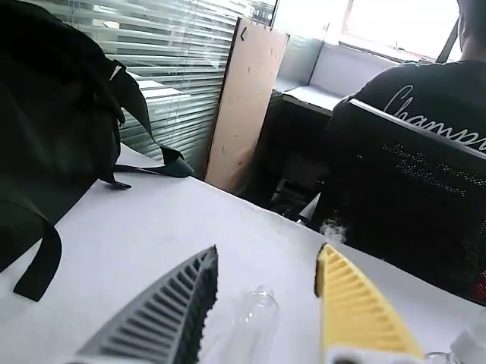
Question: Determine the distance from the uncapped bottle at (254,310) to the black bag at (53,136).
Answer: 306mm

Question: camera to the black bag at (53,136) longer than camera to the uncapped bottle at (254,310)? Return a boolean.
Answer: true

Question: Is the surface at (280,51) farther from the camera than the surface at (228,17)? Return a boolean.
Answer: true

